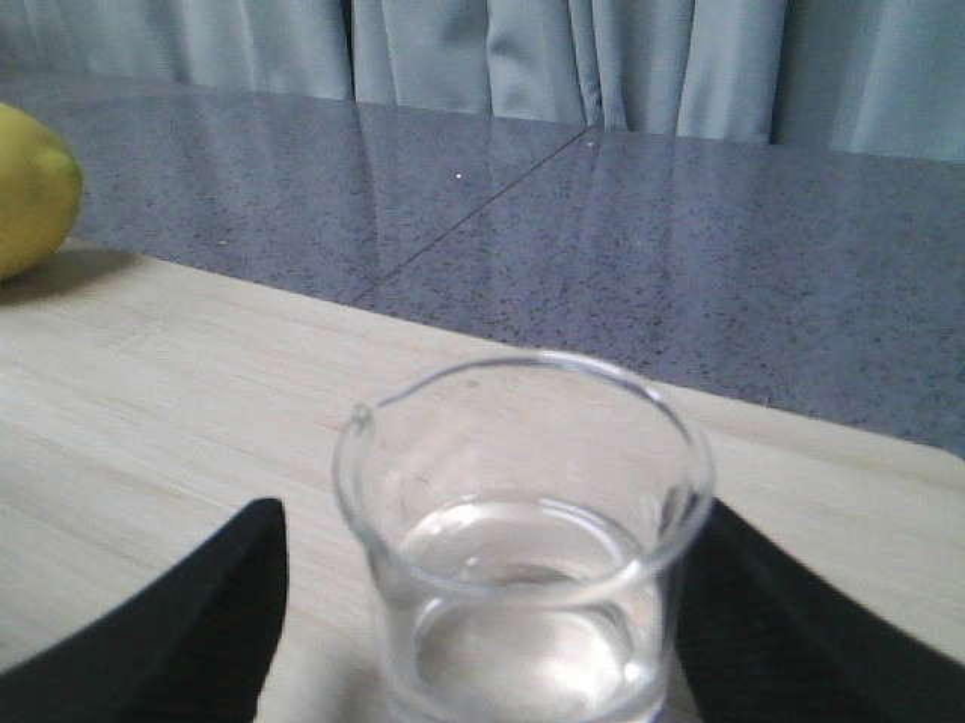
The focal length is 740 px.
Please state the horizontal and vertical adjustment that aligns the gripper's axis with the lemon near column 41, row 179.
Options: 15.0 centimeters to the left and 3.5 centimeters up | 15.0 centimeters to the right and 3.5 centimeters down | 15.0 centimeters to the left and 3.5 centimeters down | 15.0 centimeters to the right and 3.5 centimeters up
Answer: 15.0 centimeters to the left and 3.5 centimeters up
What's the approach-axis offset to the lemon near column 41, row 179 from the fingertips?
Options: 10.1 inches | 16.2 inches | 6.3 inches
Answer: 6.3 inches
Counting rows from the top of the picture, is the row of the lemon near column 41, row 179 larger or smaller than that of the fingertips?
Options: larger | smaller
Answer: smaller
